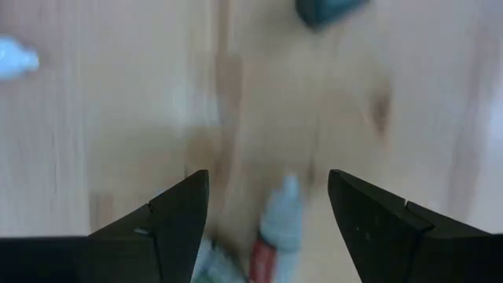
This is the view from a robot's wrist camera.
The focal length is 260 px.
Q1. If a scanner swept across the photo starting from its left edge, which would it reach first, the small bottle at pixel column 277, row 248 or the white-tipped bottle at pixel column 18, row 58?
A1. the white-tipped bottle

Q2. To correct an aim that landed on the white-tipped bottle at pixel column 18, row 58 when the small bottle at pixel column 277, row 248 was the target, which way in the image should it move, left or right?
A2. right

Q3. In top-left-origin pixel coordinates, would checking whether the y of the small bottle at pixel column 277, row 248 is below the y of the white-tipped bottle at pixel column 18, row 58 numerically return true?
A3. no

